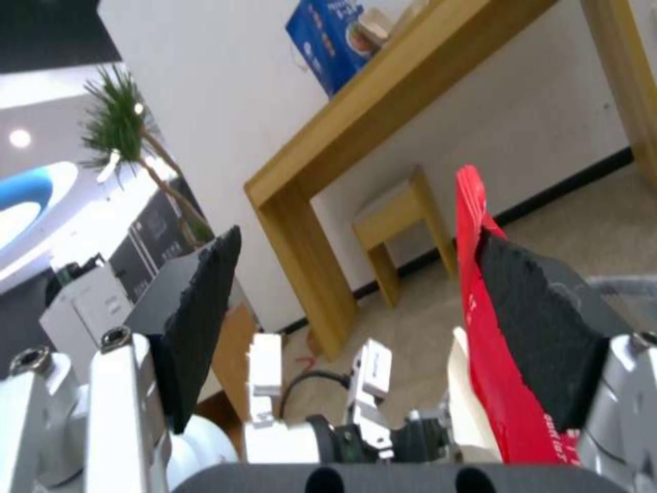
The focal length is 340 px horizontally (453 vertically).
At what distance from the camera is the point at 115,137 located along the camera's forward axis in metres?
2.679

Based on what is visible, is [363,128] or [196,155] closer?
[363,128]

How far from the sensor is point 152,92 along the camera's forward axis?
90.36 inches

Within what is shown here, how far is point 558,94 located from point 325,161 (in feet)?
3.242

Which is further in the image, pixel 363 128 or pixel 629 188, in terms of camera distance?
pixel 363 128

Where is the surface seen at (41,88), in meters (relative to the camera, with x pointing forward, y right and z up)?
(4.227, -3.689, 1.525)

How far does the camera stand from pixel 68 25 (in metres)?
4.240

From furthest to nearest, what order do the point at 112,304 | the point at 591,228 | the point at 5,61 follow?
1. the point at 5,61
2. the point at 112,304
3. the point at 591,228

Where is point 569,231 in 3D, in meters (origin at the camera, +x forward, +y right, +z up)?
(1.164, 0.843, 0.044)

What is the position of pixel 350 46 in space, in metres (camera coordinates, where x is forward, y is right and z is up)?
(1.274, 0.077, 0.579)

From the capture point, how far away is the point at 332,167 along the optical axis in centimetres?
172.8

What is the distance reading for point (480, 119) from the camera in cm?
141.5

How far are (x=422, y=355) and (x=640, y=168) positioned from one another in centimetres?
90.5

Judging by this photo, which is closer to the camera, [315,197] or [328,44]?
[328,44]

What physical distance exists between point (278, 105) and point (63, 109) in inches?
170.52

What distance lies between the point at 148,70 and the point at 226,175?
0.759m

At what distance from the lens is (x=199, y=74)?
6.764 ft

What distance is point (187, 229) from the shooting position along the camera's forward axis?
3099 millimetres

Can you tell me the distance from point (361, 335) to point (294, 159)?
71.4cm

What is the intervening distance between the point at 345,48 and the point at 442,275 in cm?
86.2

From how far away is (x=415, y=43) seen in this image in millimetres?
1070

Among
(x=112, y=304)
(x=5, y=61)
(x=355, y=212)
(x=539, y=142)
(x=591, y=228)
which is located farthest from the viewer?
(x=5, y=61)

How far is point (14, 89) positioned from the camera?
4.044 m
